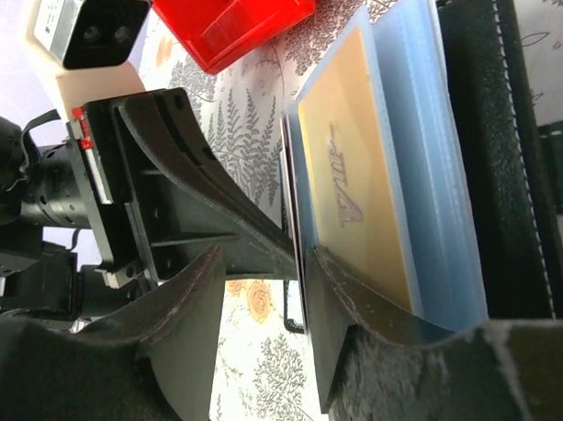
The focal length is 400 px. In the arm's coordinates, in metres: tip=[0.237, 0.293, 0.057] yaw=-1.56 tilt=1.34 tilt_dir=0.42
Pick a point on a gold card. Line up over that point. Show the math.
Gold card: pixel (355, 219)
Where the gripper would land: (365, 259)
Gap right in the image ≈ 0.032 m (as if seen from straight overhead; perspective puts the point's pixel left of the landing spot)
Gap up in the image ≈ 0.010 m
Image right, in the arm's axes = (cos(yaw), sin(yaw)) = (cos(-1.56), sin(-1.56)) = (0.011, -1.000)
Image up, in the arm's axes = (-sin(yaw), cos(yaw)) = (1.000, 0.011)
Move = gap right × image right + gap up × image up = 0.032 × (0.011, -1.000) + 0.010 × (1.000, 0.011) = (0.010, -0.032) m
Goal = tip + move = (0.237, 0.293) + (0.010, -0.032) = (0.247, 0.261) m
Length of the move = √(0.010² + (-0.032)²) = 0.034 m
Lined up before the move (within 0.02 m)? 0.034 ≥ 0.02, so no
